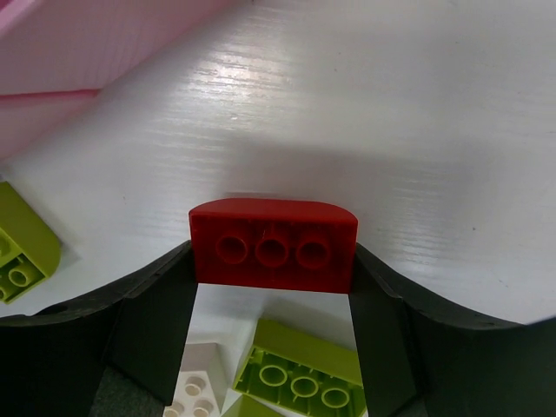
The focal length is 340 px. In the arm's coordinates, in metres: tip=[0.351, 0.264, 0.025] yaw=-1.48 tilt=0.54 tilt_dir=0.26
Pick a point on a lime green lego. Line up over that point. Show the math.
Lime green lego: at (292, 369)
Going straight down, the gripper lands at: (272, 249)
Offset right in the image: about 0.010 m
Offset up in the image: about -0.059 m
Image right, in the arm's axes = (cos(yaw), sin(yaw)) = (cos(-1.48), sin(-1.48)) = (0.091, -0.996)
Image up, in the arm's axes = (-sin(yaw), cos(yaw)) = (0.996, 0.091)
Move = offset right * image right + offset up * image up = 0.010 * (0.091, -0.996) + (-0.059) * (0.996, 0.091) = (-0.058, -0.015) m
New position = tip + move = (0.351, 0.264) + (-0.058, -0.015) = (0.293, 0.249) m
Length of the move = sqrt((-0.058)^2 + (-0.015)^2) = 0.060 m
Lined up before the move (within 0.02 m)? 0.060 >= 0.02, so no
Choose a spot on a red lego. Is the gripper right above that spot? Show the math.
Red lego: at (252, 242)
Going straight down, the gripper lands at: (272, 249)
Offset right in the image: about -0.005 m
Offset up in the image: about 0.011 m
Image right, in the arm's axes = (cos(yaw), sin(yaw)) = (cos(-1.48), sin(-1.48)) = (0.091, -0.996)
Image up, in the arm's axes = (-sin(yaw), cos(yaw)) = (0.996, 0.091)
Move = offset right * image right + offset up * image up = -0.005 * (0.091, -0.996) + 0.011 * (0.996, 0.091) = (0.011, 0.006) m
New position = tip + move = (0.351, 0.264) + (0.011, 0.006) = (0.362, 0.270) m
Length of the move = sqrt(0.011^2 + 0.006^2) = 0.013 m
Lined up (within 0.02 m)? 0.013 < 0.02, so yes
